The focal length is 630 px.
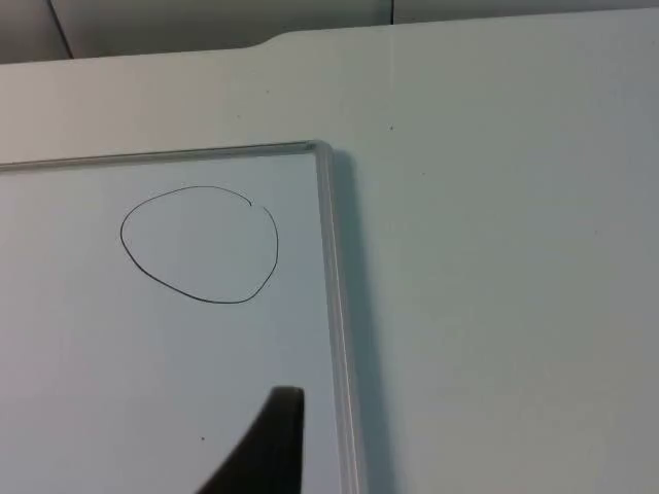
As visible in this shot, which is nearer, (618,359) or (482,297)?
(618,359)

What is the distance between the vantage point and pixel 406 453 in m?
0.390

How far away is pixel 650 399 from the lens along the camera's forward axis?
40.5 cm

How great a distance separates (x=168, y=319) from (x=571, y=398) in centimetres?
28.4

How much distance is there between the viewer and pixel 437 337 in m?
0.445

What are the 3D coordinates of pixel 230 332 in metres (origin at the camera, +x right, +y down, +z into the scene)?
(-0.071, 0.049, 0.451)

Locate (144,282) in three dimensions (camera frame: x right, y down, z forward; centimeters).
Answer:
(-14.2, 1.3, 48.7)

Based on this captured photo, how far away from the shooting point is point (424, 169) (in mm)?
565

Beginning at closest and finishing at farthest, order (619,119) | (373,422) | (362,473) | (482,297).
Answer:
(362,473) < (373,422) < (482,297) < (619,119)

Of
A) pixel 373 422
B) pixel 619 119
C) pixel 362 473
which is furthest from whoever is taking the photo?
pixel 619 119

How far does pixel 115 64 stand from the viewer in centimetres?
70.7

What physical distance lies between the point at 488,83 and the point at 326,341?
35.4cm

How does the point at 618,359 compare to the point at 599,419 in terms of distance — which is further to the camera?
the point at 618,359

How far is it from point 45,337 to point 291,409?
1.332ft

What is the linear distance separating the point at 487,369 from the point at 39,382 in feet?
0.998

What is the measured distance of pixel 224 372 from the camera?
1.412 ft

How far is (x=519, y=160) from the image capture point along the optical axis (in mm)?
565

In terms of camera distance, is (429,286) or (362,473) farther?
(429,286)

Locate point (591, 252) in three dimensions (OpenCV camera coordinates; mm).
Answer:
(203, -10, 489)

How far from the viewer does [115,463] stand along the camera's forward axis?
39.1 centimetres

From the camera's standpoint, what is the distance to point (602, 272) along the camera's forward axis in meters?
0.475

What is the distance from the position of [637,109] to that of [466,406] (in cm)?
37.2

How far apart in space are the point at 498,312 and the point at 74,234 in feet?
1.137
